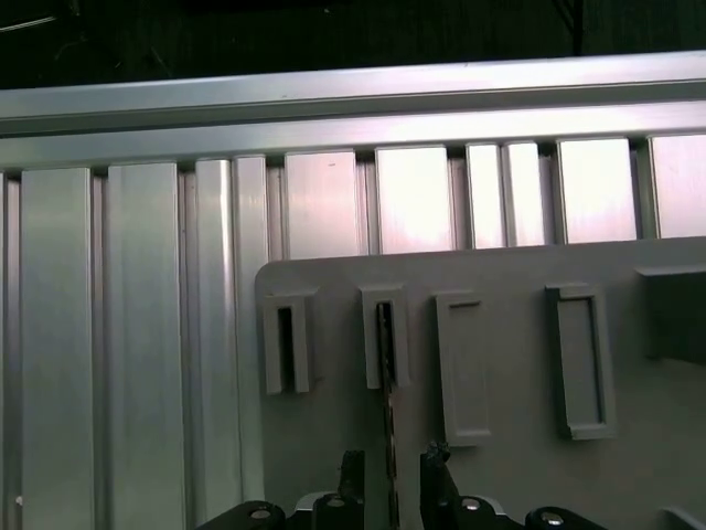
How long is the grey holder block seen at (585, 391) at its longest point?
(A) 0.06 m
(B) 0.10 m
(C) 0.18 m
(A) 0.06 m
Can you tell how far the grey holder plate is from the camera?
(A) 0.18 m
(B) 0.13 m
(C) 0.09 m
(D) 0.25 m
(A) 0.18 m
